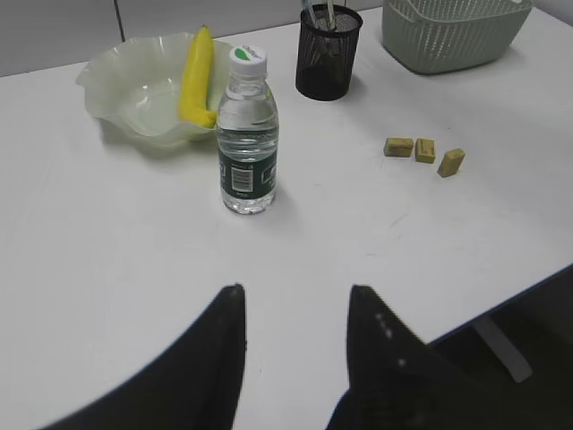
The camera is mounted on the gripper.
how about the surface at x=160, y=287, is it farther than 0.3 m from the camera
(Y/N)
Y
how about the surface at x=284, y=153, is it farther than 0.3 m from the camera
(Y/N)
Y
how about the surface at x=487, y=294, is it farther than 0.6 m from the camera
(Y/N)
N
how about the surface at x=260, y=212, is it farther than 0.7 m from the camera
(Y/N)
N
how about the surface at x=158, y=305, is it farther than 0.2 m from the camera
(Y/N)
Y
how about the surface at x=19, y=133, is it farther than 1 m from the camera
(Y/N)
N
